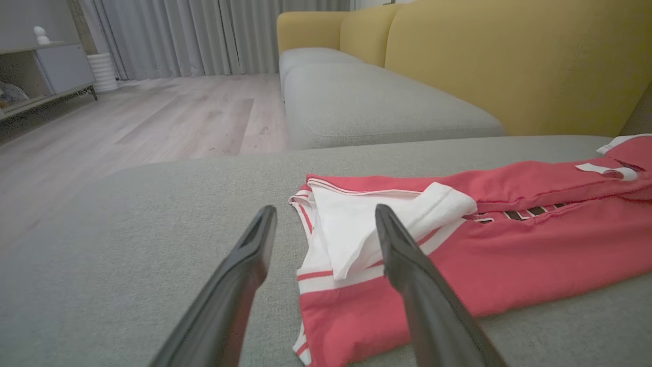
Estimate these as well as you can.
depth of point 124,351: 15.3 centimeters
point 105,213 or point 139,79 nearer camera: point 105,213
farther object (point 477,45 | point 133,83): point 133,83
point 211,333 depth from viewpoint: 5.5 centimeters
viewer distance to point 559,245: 20.5 centimeters
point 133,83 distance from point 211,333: 391.4 centimeters
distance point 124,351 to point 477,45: 105.6 centimeters
